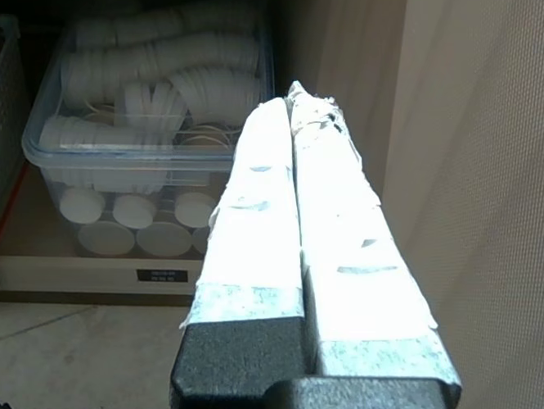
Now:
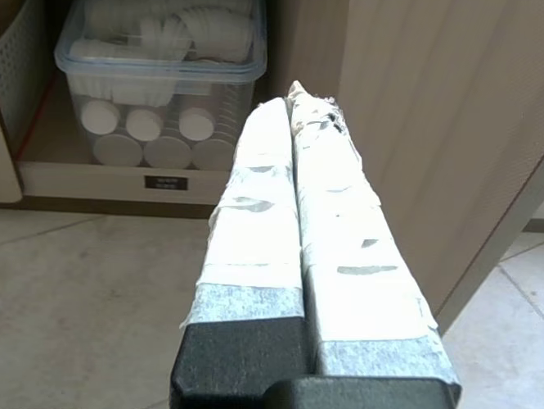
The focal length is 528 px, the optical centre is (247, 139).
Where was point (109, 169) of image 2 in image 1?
[95, 262]
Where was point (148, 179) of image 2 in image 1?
[141, 273]
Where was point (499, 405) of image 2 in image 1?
out of view
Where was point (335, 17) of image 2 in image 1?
[367, 138]
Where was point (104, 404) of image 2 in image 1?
out of view
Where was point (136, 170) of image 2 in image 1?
[126, 262]
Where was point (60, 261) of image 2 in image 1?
[41, 369]
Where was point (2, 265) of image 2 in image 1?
out of view
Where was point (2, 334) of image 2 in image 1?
out of view
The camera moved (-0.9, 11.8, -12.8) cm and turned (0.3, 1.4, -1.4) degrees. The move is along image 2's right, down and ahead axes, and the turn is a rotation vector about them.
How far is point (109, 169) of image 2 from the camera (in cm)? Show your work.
Match in image 1: (95, 262)
Lens distortion: small
With the camera's turn undone = (95, 262) rotated by (-0.3, -1.4, 1.4) degrees = (78, 262)
Disparity in y = 262 − 169 = 93 px
Pixels from centre = 262 − 139 = 123 px
Depth = (focal length × move down − pixels from centre × move ahead) / disparity = (528 × 11.8 − 123 × (-12.8)) / 93 = (6230.4 − (-1574.4)) / 93 = 7804.8 / 93 = 83.9 cm
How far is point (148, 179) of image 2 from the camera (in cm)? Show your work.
Match in image 1: (141, 273)
Lens distortion: small
With the camera's turn undone = (141, 273) rotated by (-0.3, -1.4, 1.4) degrees = (124, 274)
Disparity in y = 274 − 179 = 95 px
Pixels from centre = 274 − 139 = 135 px
Depth = (focal length × move down − pixels from centre × move ahead) / disparity = (528 × 11.8 − 135 × (-12.8)) / 95 = (6230.4 − (-1728)) / 95 = 7958.4 / 95 = 83.8 cm
